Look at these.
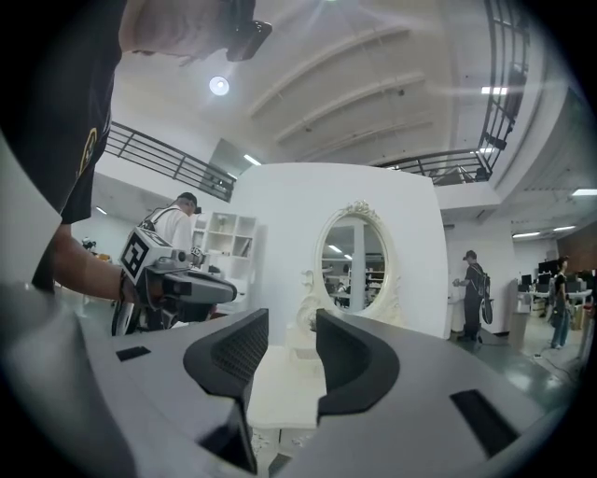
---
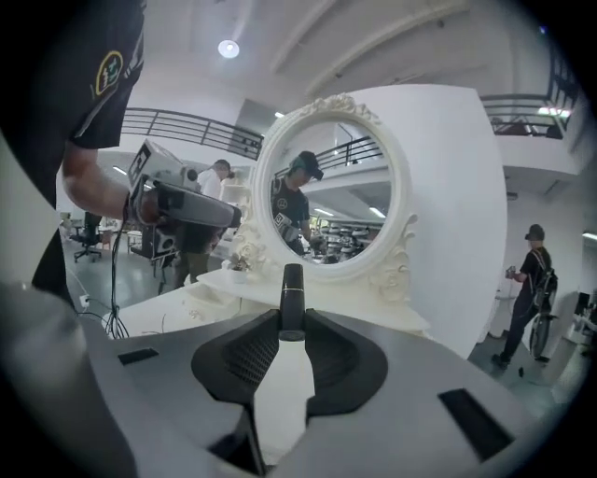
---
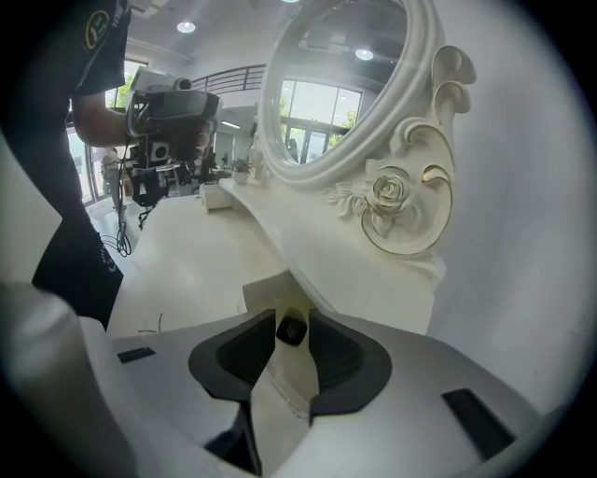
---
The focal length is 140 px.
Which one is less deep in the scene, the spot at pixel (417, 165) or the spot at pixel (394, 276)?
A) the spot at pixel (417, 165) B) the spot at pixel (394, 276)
A)
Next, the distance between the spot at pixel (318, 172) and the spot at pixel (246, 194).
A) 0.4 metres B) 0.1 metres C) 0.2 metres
C)
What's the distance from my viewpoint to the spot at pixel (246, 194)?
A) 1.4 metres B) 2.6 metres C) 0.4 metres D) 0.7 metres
C)
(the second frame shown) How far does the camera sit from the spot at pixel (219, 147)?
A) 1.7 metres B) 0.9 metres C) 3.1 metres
C)
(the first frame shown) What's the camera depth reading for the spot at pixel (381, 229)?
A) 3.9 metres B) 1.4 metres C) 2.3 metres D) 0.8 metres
D)
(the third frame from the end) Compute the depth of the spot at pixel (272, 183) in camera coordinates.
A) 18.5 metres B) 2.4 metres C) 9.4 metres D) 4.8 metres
B)
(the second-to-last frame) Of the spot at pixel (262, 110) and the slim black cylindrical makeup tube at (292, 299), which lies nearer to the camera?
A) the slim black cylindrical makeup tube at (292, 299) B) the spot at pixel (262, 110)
A)
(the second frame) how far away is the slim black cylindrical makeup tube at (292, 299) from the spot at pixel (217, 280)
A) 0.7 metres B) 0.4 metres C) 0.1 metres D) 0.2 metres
B)
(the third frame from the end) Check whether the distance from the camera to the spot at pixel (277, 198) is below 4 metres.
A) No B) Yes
B)
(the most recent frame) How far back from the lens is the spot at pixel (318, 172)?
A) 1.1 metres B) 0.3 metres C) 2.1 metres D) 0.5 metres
B)
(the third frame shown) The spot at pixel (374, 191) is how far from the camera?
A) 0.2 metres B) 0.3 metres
A)
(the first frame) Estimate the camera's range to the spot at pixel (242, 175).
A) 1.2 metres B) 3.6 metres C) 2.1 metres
B)
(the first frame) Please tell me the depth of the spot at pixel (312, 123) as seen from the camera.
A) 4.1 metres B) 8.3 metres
A)
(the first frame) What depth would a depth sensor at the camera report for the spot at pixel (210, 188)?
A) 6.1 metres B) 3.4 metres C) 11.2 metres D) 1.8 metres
B)
